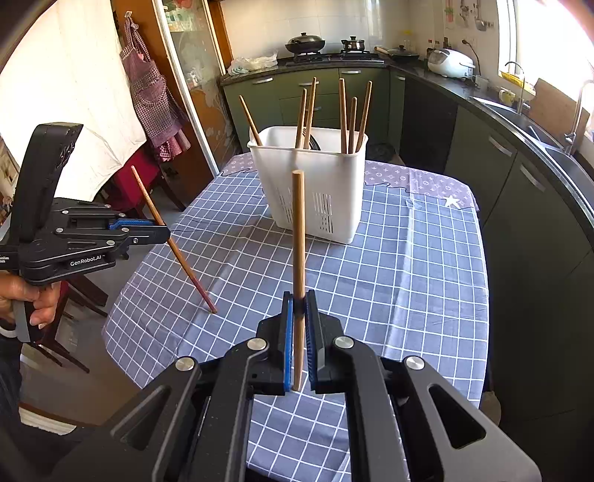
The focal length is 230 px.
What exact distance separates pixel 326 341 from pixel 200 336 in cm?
26.0

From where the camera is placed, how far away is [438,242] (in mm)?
315

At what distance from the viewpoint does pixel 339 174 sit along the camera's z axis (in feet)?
0.79

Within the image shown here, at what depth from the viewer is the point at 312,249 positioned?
345 millimetres

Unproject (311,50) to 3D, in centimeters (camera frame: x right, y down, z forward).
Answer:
(12.8, -150.2, 129.2)

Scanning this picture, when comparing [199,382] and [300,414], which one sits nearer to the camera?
[199,382]

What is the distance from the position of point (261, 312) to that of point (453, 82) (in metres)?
1.51

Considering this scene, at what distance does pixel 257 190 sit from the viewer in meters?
0.46

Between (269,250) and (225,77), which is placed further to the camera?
(225,77)

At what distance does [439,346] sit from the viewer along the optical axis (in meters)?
0.22

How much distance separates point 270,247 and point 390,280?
0.620ft

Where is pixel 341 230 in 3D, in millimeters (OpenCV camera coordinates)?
(66, -20, 318)

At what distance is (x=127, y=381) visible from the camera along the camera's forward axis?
24.0cm

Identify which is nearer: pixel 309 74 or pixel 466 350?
pixel 466 350

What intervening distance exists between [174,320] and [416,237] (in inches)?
15.72

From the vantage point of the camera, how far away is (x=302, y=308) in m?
0.11

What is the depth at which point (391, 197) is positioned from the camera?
38.9 centimetres

